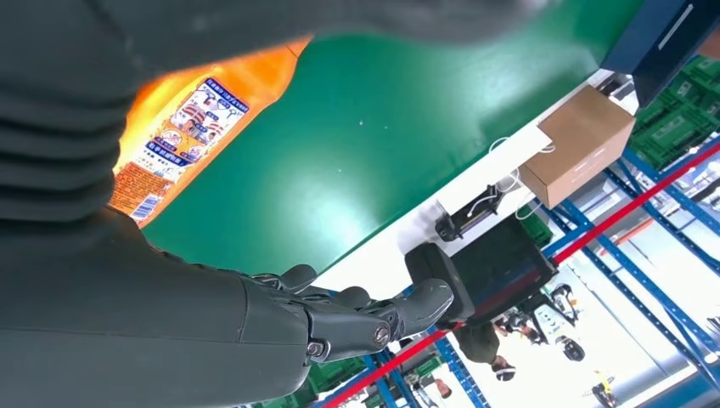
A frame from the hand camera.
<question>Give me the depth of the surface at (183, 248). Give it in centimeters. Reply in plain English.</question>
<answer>The camera is separated from the surface at (183, 248) by 51.1 cm.</answer>
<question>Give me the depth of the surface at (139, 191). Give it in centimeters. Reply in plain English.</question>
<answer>The camera is separated from the surface at (139, 191) by 30.8 cm.</answer>
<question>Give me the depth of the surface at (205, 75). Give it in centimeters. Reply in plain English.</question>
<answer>The camera is separated from the surface at (205, 75) by 28.1 cm.</answer>
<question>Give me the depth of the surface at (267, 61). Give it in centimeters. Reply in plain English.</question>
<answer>The camera is separated from the surface at (267, 61) by 30.0 cm.</answer>
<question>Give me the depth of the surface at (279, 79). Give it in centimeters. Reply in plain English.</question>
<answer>The camera is separated from the surface at (279, 79) by 31.5 cm.</answer>
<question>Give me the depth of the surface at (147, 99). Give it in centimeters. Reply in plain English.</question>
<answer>The camera is separated from the surface at (147, 99) by 27.3 cm.</answer>
